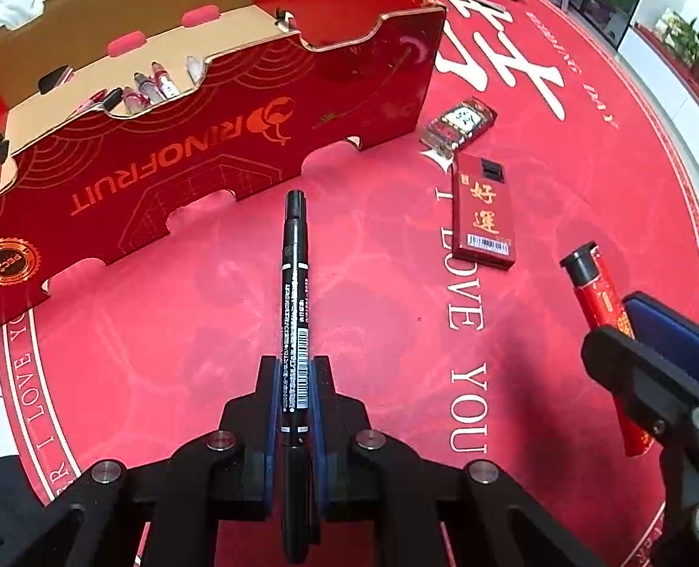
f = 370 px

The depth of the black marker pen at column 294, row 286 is 129mm.
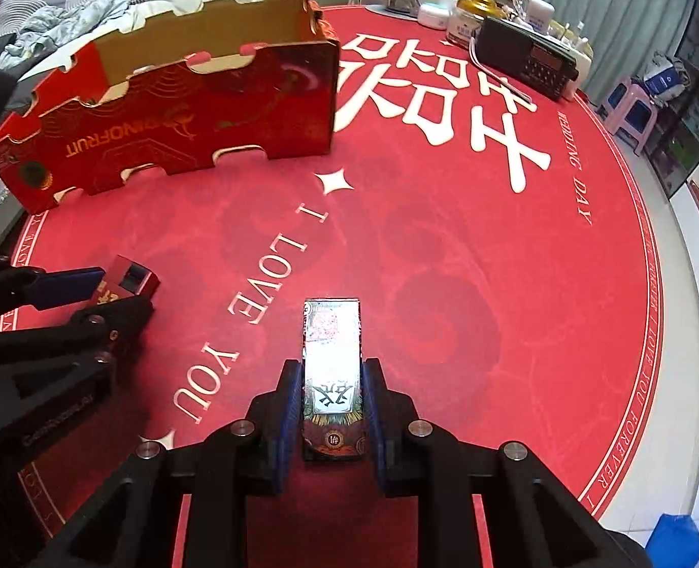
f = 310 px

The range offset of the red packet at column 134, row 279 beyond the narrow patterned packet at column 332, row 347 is 21mm.
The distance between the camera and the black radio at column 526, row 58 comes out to 328mm.
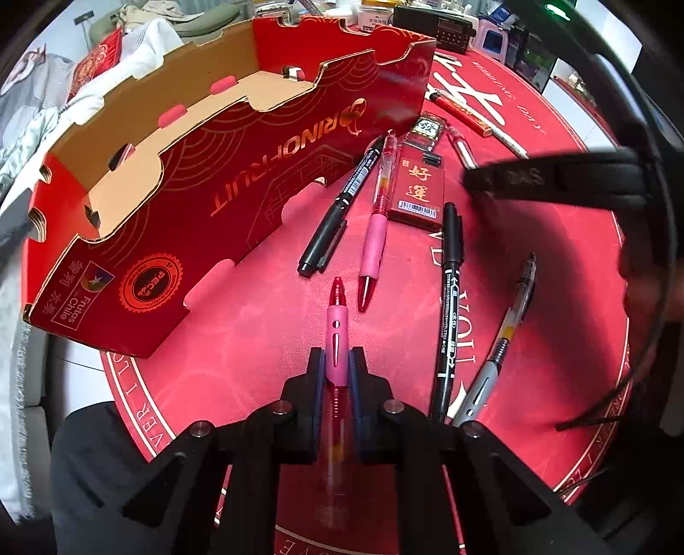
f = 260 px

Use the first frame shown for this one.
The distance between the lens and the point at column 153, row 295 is 160mm.
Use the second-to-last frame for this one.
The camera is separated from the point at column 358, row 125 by 240mm.
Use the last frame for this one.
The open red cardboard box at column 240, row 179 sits 104mm from the camera.
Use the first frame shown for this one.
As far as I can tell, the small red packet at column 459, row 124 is 219mm from the camera.
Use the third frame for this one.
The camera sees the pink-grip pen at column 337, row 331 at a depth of 123mm.
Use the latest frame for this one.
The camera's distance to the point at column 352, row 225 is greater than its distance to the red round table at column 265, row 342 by 25mm.
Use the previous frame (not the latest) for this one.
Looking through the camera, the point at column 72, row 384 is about 63mm away.
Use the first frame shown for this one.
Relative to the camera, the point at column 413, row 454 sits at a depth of 76mm.
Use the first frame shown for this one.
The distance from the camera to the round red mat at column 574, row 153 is 242mm.
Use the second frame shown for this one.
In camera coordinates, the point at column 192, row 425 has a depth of 126mm.
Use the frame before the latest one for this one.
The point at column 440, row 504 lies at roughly 48mm from the camera.
